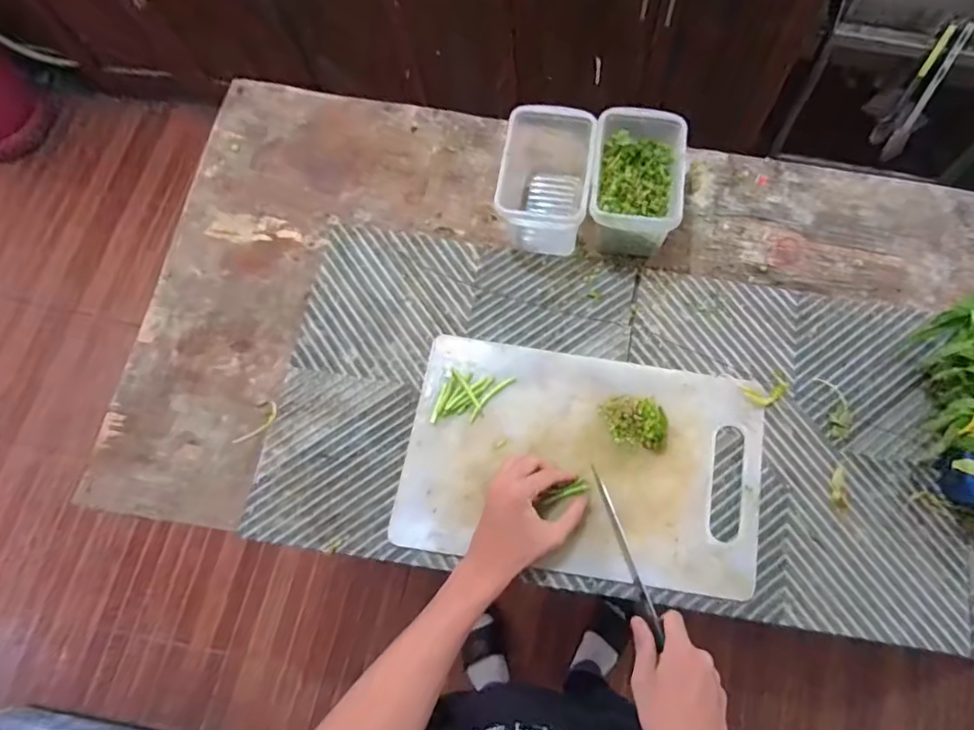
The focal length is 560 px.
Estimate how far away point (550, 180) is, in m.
0.637
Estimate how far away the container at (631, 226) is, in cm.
68.6
